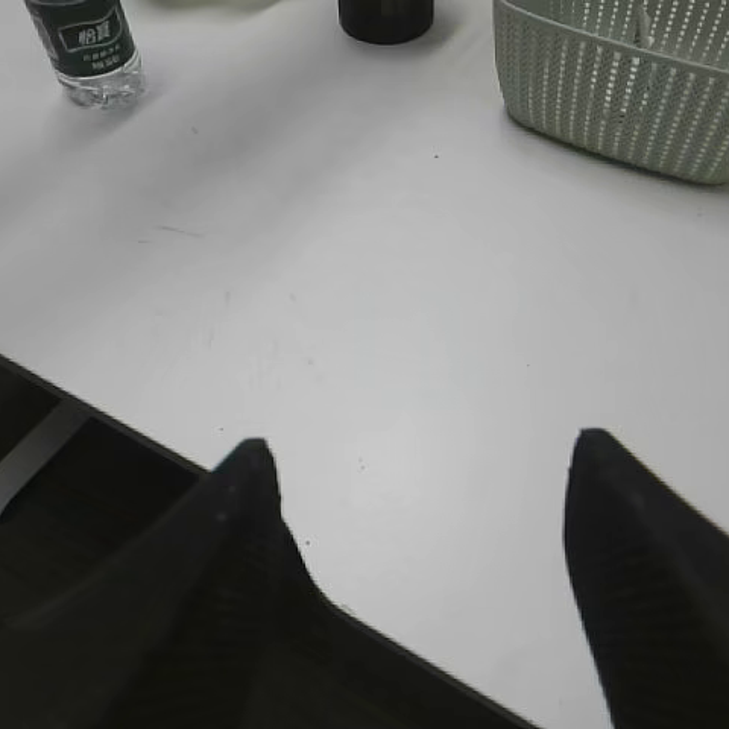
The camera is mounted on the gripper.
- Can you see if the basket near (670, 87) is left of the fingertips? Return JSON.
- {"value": false}
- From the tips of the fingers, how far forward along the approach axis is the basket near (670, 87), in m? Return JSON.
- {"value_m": 0.355}
